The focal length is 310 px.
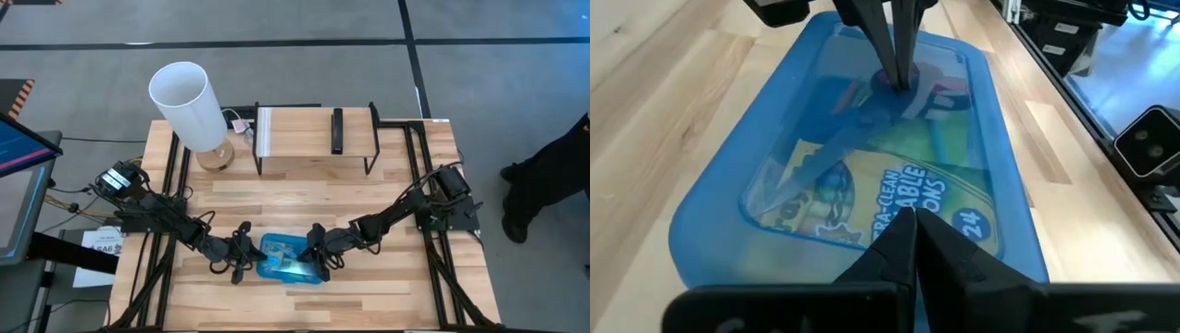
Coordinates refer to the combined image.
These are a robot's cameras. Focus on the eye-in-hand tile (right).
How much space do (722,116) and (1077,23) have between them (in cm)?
66.3

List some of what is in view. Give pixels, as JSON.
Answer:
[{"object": "yellow-green crayon box", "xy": [892, 198]}]

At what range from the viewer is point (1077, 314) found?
36 mm

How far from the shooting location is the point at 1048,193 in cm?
23.0

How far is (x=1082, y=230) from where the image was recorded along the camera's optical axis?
0.211 metres

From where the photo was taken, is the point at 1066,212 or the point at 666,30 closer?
the point at 1066,212

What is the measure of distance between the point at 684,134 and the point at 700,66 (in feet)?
0.265

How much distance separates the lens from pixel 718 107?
218 mm

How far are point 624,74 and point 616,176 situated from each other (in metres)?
0.099

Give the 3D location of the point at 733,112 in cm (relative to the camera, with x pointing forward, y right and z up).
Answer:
(21.7, -10.8, 3.8)

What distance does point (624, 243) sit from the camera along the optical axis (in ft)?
0.472

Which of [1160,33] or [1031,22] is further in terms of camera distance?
[1160,33]

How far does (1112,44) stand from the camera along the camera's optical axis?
3.213 metres

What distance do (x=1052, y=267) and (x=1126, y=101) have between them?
2844 mm

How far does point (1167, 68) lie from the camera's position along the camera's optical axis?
3038 millimetres

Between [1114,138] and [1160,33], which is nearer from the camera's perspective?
[1114,138]

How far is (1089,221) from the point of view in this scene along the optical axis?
218 mm

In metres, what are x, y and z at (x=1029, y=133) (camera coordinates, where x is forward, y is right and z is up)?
(0.278, 0.131, 0.030)
